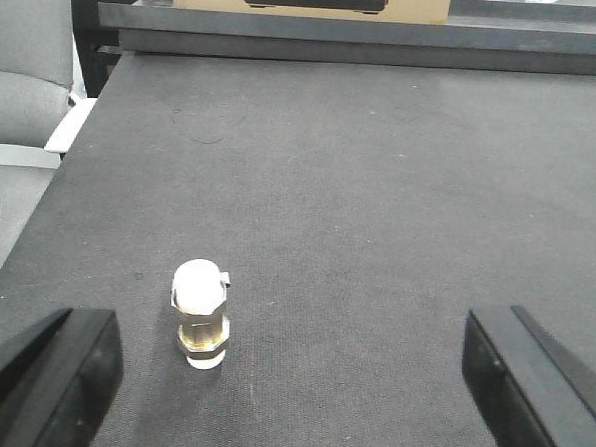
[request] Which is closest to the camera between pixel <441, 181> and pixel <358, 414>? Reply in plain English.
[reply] Pixel <358, 414> is the nearer one.
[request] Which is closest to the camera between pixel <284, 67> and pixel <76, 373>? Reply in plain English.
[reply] Pixel <76, 373> is the nearer one.
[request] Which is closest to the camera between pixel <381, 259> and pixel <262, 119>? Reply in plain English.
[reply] Pixel <381, 259> is the nearer one.
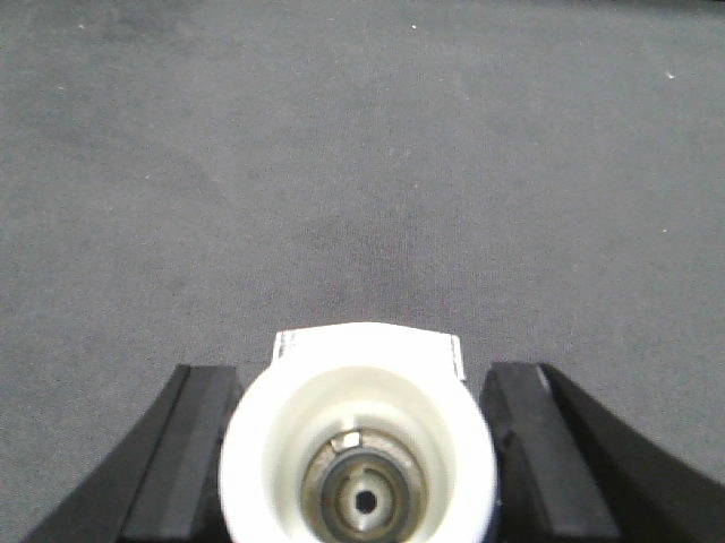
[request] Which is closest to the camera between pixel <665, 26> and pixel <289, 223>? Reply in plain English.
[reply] Pixel <289, 223> is the nearer one.
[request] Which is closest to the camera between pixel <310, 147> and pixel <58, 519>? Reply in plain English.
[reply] Pixel <58, 519> is the nearer one.
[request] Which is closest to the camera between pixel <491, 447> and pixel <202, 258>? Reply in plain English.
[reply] Pixel <491, 447> is the nearer one.
